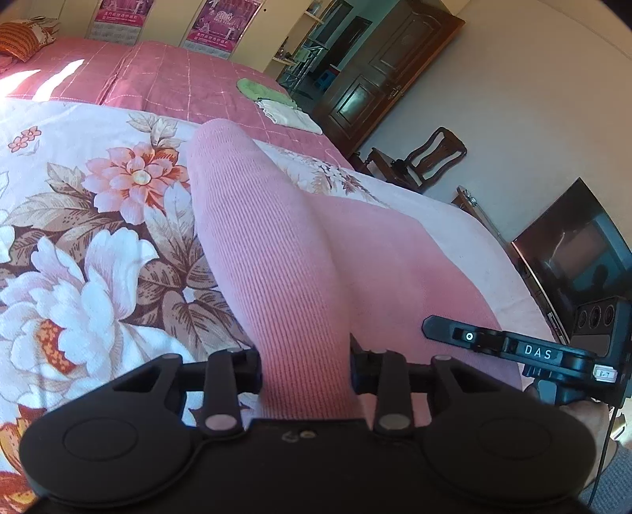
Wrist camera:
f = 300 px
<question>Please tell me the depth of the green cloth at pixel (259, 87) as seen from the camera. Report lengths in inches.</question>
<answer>47.4 in</answer>
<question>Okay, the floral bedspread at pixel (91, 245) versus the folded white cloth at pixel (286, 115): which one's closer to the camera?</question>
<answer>the floral bedspread</answer>
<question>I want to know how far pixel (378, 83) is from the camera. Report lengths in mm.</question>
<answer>2476 mm</answer>
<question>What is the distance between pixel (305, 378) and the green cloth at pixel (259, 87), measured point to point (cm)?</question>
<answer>144.8 cm</answer>
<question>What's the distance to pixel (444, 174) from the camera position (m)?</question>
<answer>2.152 m</answer>
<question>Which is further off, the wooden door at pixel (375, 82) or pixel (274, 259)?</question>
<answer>the wooden door at pixel (375, 82)</answer>
